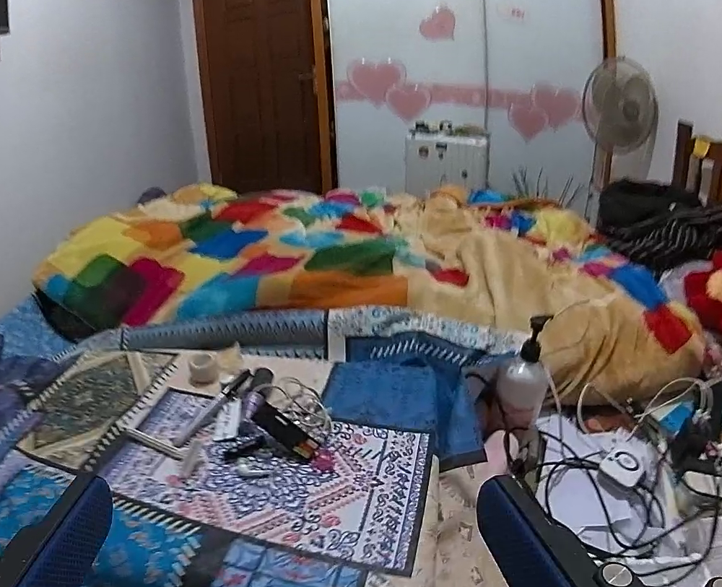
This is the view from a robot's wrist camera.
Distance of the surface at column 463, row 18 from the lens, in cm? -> 188 centimeters
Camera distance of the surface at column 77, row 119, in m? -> 1.60 meters
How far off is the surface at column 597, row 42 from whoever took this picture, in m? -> 1.84 meters
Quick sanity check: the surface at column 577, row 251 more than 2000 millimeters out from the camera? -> no
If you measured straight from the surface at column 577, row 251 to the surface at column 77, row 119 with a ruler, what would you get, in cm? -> 199 centimeters
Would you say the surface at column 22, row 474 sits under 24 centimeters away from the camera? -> no
